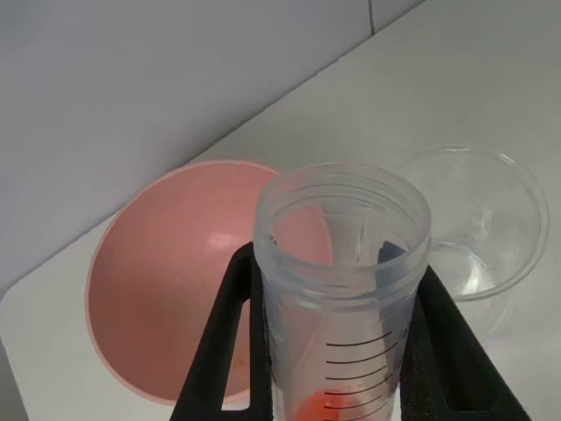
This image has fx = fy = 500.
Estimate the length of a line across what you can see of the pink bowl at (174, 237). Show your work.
Physical size ≈ 14.0 cm
Opposite edges: (113, 374), (212, 161)
Size in the image = √((212 - 113)² + (374 - 161)²) = 235 px
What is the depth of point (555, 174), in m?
0.337
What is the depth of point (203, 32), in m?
0.328
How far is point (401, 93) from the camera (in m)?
0.390
